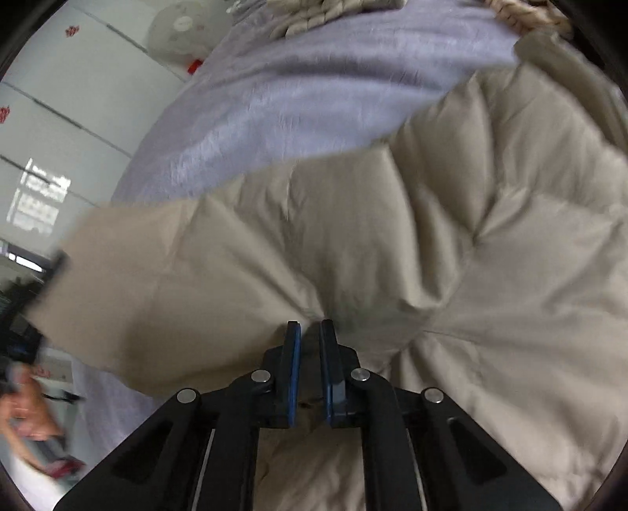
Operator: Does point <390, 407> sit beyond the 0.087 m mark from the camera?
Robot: No
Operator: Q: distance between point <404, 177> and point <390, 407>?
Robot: 0.122 m
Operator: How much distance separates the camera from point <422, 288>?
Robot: 0.105 m
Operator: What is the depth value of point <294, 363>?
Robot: 0.086 m
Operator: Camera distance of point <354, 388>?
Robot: 0.072 m
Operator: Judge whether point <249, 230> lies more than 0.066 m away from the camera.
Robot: Yes
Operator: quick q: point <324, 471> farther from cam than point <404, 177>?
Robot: No
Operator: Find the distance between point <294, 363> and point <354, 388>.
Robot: 0.025 m
